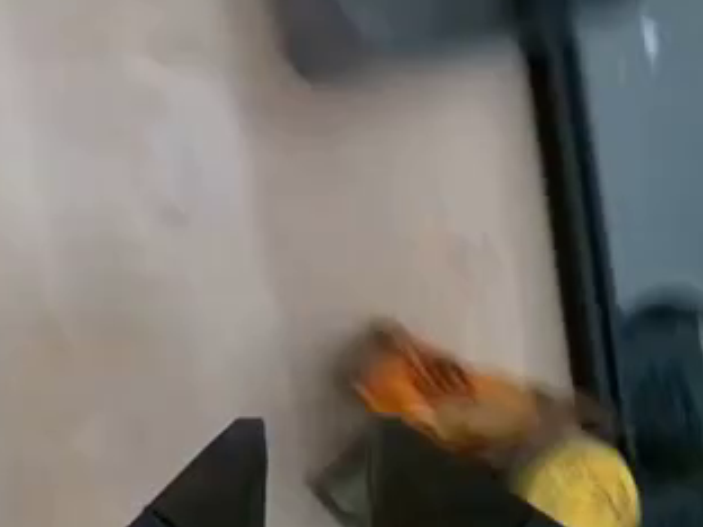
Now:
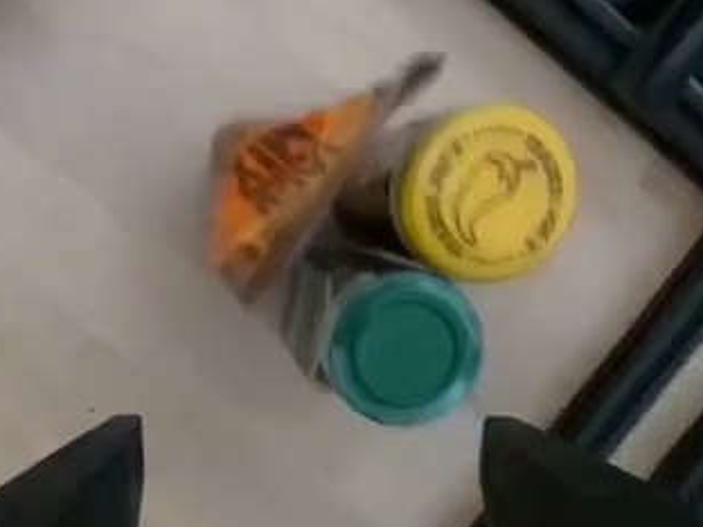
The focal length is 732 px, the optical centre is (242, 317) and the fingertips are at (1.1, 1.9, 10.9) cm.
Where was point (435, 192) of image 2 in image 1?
[546, 489]
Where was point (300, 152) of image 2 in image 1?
[460, 387]
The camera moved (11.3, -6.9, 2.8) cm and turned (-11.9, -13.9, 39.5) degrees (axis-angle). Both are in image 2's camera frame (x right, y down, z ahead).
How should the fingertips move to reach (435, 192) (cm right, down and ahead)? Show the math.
In image 1: (546, 489)
Lens distortion: small
Without the rotation = (546, 489) rotated by (11.9, 13.9, -39.5) degrees = (766, 26)
Shift in x = 766 − 435 = 331 px
Pixels from centre = 766 − 242 = 524 px
Depth = (focal length × move right − pixels from centre × move ahead) ÷ shift = (732 × 11.3 − 524 × 2.8) ÷ 331 = (8271.6 − 1467.2) ÷ 331 = 6804.4 ÷ 331 = 20.6 cm
Right of the camera = (x − centre x) × depth ÷ focal length = (435 − 242) × 20.6 ÷ 732 = 5.4 cm
Down from the camera = (y − centre y) × depth ÷ focal length = (192 − 317) × 20.6 ÷ 732 = -3.5 cm
From the fingertips = (right, down, depth) − fingertips = (5.4, -3.5, 20.6) − (1.1, 1.9, 10.9) = (4.3, -5.4, 9.7) cm
Would closing now pinch that exact spot? no
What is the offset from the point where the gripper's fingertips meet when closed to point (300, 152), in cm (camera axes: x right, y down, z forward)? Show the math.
In image 1: (460, 387)
Lens distortion: small
Without the rotation = (460, 387) rotated by (11.9, 13.9, -39.5) degrees = (606, 4)
Shift in x = 606 − 300 = 306 px
Pixels from centre = 606 − 242 = 364 px
Depth = (focal length × move right − pixels from centre × move ahead) ÷ shift = (732 × 11.3 − 364 × 2.8) ÷ 306 = (8271.6 − 1019.2) ÷ 306 = 7252.4 ÷ 306 = 23.7 cm
Right of the camera = (x − centre x) × depth ÷ focal length = (300 − 242) × 23.7 ÷ 732 = 1.9 cm
Down from the camera = (y − centre y) × depth ÷ focal length = (152 − 317) × 23.7 ÷ 732 = -5.3 cm
From the fingertips = (right, down, depth) − fingertips = (1.9, -5.3, 23.7) − (1.1, 1.9, 10.9) = (0.8, -7.2, 12.8) cm
Would closing now pinch that exact spot? no
